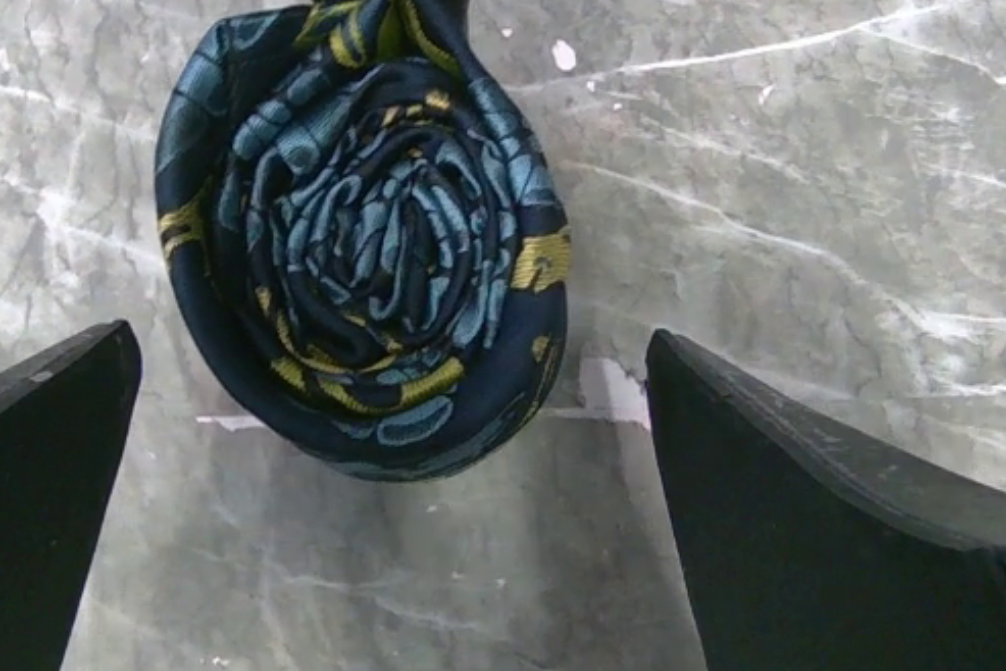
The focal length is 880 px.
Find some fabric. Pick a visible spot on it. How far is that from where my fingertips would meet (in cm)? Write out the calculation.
Where the fingertips would meet: at (390, 351), depth ≈ 14.9 cm
Fabric: at (360, 207), depth ≈ 14.9 cm
Ahead = object depth - fingertip depth = 14.9 - 14.9 = 0.0 cm
Right of the fingertips ≈ -0.5 cm
Down from the fingertips ≈ -2.4 cm
Total distance = sqrt(ahead^2 + right^2 + down^2) = sqrt(0.0^2 + (-0.5)^2 + (-2.4)^2) = 2.5 cm
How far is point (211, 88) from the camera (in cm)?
13.8
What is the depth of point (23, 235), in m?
0.220
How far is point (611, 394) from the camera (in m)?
0.182
